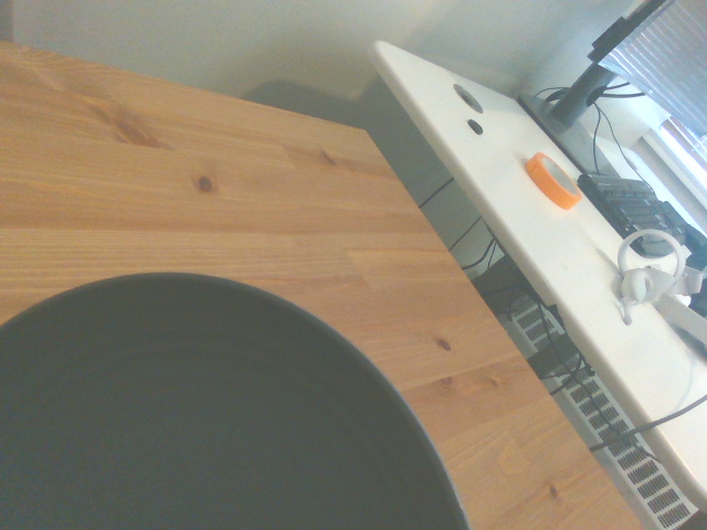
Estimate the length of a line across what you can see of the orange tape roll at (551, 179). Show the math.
Physical size ≈ 10.6 cm
Opposite edges: (530, 158), (576, 204)
Apparent size = √((576 − 530)² + (204 − 158)²) = 65 px
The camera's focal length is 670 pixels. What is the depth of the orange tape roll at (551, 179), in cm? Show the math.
Distance = focal length × physical size ÷ apparent size = 670 × 10.6 ÷ 65 = 109.3 cm
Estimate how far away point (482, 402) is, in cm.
56.9
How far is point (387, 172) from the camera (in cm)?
76.2
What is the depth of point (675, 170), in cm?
261.5
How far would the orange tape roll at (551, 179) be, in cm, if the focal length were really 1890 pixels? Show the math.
Distance = focal length × physical size ÷ apparent size = 1890 × 10.6 ÷ 65 = 308.2 cm
